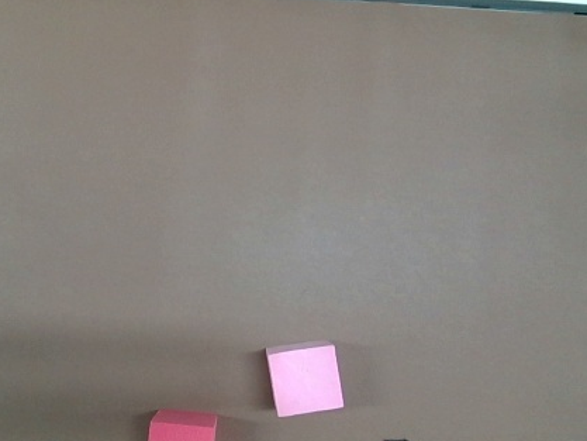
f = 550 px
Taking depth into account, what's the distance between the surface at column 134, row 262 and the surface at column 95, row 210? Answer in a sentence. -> The surface at column 134, row 262 and the surface at column 95, row 210 sit about 69 millimeters from each other.
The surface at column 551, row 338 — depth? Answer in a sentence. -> Measured from the camera, the surface at column 551, row 338 is 585 millimeters away.
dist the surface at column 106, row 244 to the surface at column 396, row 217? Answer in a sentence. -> The distance separating the surface at column 106, row 244 and the surface at column 396, row 217 is roughly 307 millimeters.
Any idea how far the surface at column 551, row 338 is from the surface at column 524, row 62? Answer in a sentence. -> The direct distance between the surface at column 551, row 338 and the surface at column 524, row 62 works out to 300 millimeters.
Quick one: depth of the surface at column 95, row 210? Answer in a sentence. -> The distance between the camera and the surface at column 95, row 210 comes out to 563 millimeters.
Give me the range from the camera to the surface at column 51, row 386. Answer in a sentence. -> In this image, the depth of the surface at column 51, row 386 is roughly 538 millimeters.
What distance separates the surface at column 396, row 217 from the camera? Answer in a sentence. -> From the lens, the surface at column 396, row 217 is about 587 millimeters away.
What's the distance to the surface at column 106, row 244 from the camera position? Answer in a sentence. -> The surface at column 106, row 244 sits 560 millimeters from the camera.
